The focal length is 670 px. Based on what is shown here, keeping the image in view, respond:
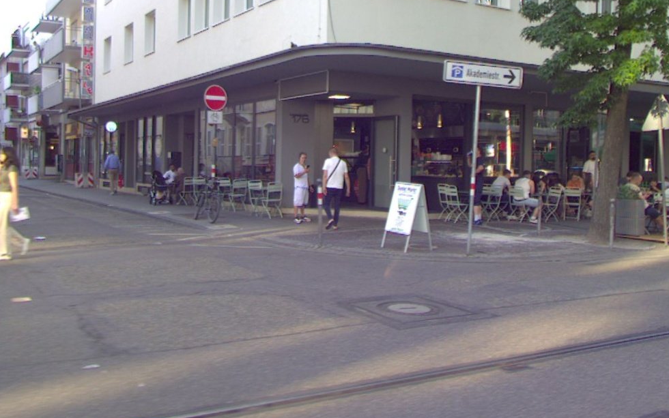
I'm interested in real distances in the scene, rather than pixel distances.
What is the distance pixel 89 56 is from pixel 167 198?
17192 mm

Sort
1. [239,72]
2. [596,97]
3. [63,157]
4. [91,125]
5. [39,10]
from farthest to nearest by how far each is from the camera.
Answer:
1. [39,10]
2. [63,157]
3. [91,125]
4. [239,72]
5. [596,97]

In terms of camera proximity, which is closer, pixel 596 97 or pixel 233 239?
pixel 233 239

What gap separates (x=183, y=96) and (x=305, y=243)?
12.9m

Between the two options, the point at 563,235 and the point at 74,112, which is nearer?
the point at 563,235

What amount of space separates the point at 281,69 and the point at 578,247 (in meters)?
8.09

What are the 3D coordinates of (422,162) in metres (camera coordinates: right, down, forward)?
(2.60, -1.35, 20.28)

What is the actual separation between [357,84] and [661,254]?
735cm

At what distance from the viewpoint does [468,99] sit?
59.7 ft

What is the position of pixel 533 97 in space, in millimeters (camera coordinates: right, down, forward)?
(5647, -3064, 19466)

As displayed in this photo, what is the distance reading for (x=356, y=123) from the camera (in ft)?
85.1

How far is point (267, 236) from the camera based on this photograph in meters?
12.8

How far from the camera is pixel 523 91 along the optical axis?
1930 centimetres

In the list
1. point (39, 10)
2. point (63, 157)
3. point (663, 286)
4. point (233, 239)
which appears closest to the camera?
point (663, 286)

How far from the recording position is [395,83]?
16.7 m

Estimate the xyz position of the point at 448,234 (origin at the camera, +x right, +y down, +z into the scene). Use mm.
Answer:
(2226, 473, 13580)

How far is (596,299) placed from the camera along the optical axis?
7.81 m

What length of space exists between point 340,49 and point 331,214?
3547 mm

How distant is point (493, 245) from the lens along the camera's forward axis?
12.4 meters

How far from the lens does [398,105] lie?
16869 millimetres

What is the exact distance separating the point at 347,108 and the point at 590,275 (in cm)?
940

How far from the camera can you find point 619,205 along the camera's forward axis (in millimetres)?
15338

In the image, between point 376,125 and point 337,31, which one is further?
point 376,125
